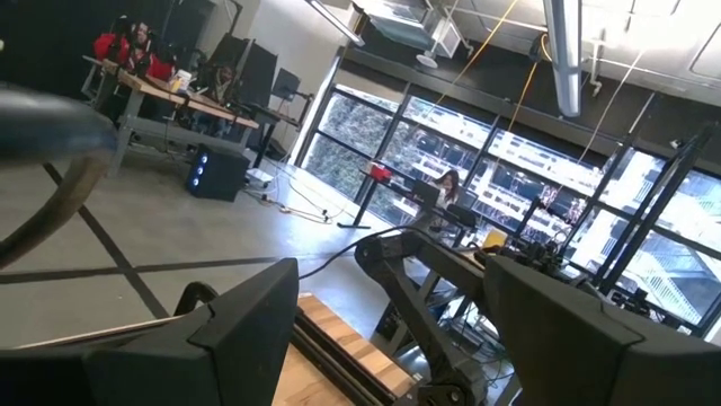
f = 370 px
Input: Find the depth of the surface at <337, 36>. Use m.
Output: approximately 5.172m
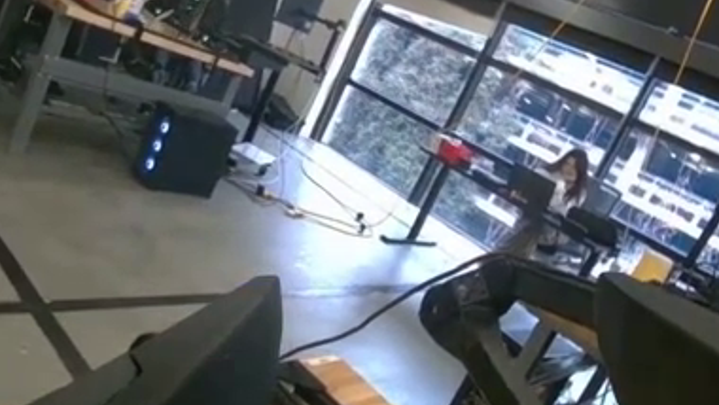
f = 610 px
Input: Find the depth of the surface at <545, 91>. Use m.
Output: approximately 4.615m
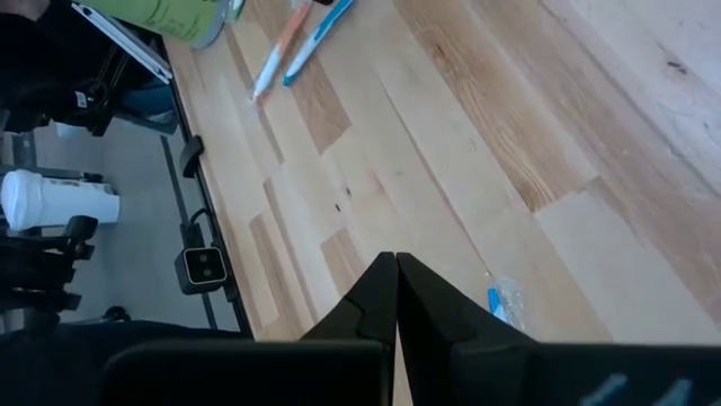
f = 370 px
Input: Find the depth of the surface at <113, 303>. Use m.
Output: approximately 2.805m
